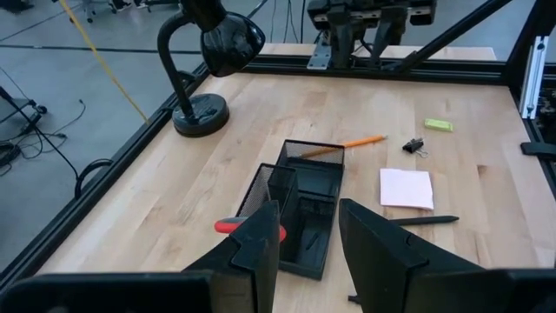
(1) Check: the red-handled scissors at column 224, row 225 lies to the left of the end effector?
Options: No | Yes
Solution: Yes
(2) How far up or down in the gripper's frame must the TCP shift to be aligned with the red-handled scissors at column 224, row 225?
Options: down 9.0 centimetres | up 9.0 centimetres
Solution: down 9.0 centimetres
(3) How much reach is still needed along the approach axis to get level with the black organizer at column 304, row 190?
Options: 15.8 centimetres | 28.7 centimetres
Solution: 28.7 centimetres
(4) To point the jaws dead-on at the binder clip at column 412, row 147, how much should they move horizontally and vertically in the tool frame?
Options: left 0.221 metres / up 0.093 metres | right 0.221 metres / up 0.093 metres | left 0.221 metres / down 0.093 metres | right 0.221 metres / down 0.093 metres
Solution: right 0.221 metres / down 0.093 metres
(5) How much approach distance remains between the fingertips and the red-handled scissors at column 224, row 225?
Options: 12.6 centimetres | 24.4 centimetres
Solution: 12.6 centimetres
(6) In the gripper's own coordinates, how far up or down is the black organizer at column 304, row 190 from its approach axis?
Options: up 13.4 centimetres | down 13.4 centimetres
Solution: down 13.4 centimetres
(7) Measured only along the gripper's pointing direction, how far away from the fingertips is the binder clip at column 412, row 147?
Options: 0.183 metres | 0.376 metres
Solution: 0.376 metres
